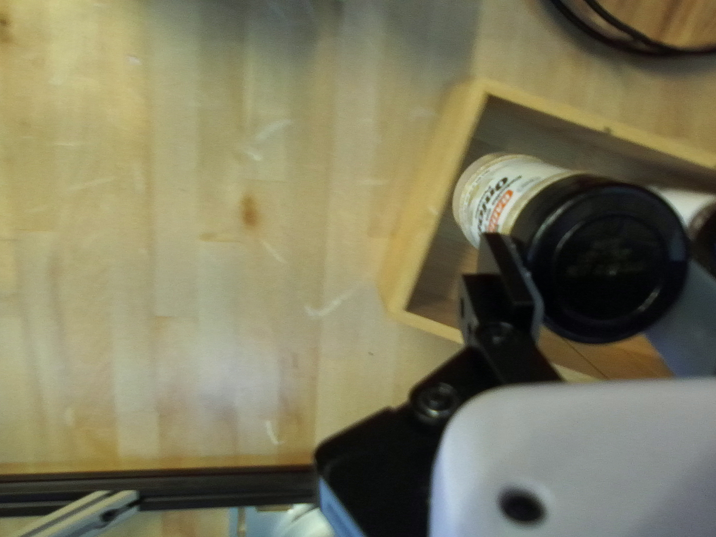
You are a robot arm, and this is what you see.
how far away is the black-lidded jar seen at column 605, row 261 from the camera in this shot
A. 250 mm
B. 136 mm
B
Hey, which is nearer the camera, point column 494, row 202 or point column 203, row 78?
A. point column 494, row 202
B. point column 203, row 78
A
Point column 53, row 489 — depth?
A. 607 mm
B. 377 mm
B
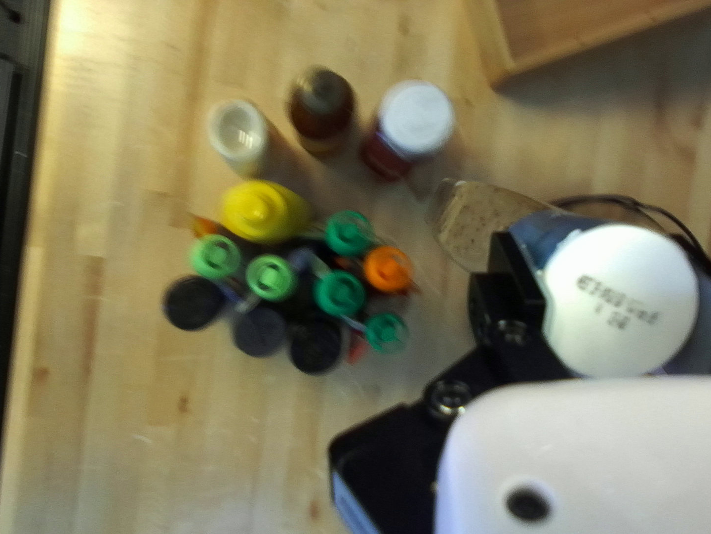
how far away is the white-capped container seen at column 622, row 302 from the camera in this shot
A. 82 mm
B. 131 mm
B
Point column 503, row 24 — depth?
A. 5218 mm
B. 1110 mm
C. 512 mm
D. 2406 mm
C
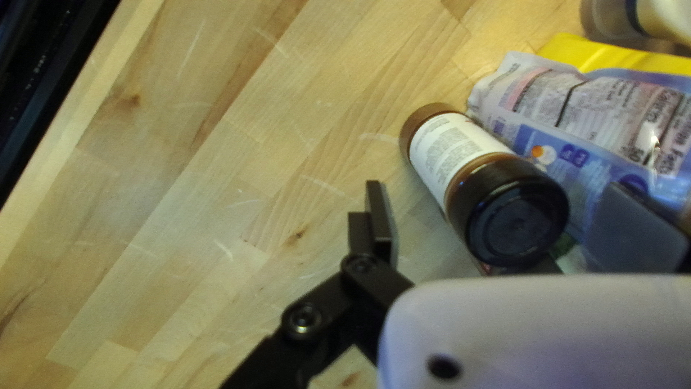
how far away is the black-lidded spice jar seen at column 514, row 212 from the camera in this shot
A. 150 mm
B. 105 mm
A
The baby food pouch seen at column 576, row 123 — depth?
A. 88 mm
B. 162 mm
B
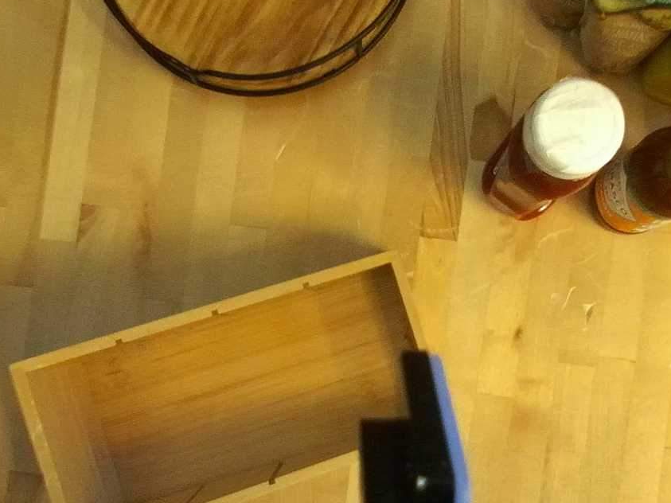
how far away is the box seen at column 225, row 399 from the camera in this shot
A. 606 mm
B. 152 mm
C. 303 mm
A
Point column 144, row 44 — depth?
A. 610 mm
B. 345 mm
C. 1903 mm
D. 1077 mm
A
